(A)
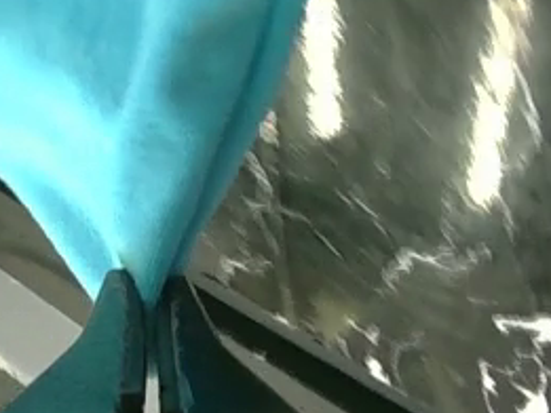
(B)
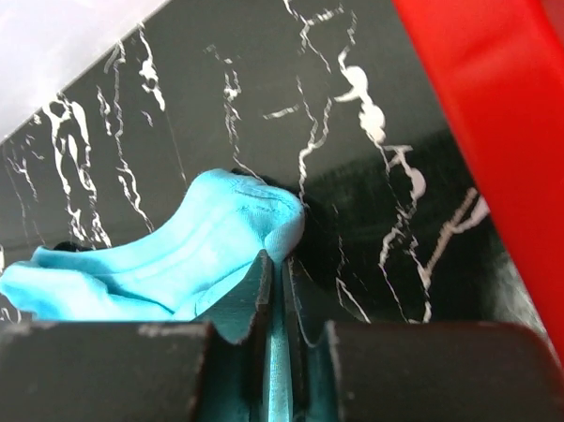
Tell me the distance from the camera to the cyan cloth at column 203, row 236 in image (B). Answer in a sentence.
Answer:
From the look of it, the cyan cloth at column 203, row 236 in image (B) is 6.6 in from the camera.
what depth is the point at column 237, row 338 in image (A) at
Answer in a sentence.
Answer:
Looking through the camera, the point at column 237, row 338 in image (A) is about 13.2 in away.
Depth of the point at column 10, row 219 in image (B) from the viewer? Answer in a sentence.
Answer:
The point at column 10, row 219 in image (B) is at a depth of 10.7 in.
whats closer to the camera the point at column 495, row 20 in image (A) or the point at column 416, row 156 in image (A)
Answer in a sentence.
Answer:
Of the point at column 495, row 20 in image (A) and the point at column 416, row 156 in image (A), the one in front from the camera's view is the point at column 495, row 20 in image (A).
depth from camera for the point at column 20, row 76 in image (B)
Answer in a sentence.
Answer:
The estimated depth of the point at column 20, row 76 in image (B) from the camera is 7.8 in.
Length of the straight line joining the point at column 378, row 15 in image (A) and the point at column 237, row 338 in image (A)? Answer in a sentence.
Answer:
The estimated distance from the point at column 237, row 338 in image (A) to the point at column 378, row 15 in image (A) is 8.1 in.
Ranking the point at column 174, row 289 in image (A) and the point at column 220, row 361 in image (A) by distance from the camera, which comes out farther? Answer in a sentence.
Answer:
Of the point at column 174, row 289 in image (A) and the point at column 220, row 361 in image (A), the one farther from the camera is the point at column 174, row 289 in image (A).
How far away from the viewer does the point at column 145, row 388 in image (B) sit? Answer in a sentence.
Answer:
The camera is separated from the point at column 145, row 388 in image (B) by 1.3 in.
